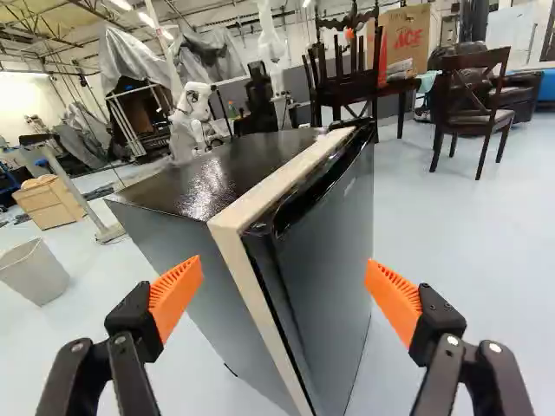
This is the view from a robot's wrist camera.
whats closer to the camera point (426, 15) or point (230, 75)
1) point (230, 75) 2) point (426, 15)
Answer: 2) point (426, 15)
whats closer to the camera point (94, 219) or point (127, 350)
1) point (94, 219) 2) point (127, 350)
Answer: 2) point (127, 350)
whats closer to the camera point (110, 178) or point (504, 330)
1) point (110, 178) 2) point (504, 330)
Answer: 2) point (504, 330)
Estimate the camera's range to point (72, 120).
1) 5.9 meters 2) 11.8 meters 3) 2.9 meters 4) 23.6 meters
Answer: 1) 5.9 meters
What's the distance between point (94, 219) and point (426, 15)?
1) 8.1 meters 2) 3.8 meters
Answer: 2) 3.8 meters
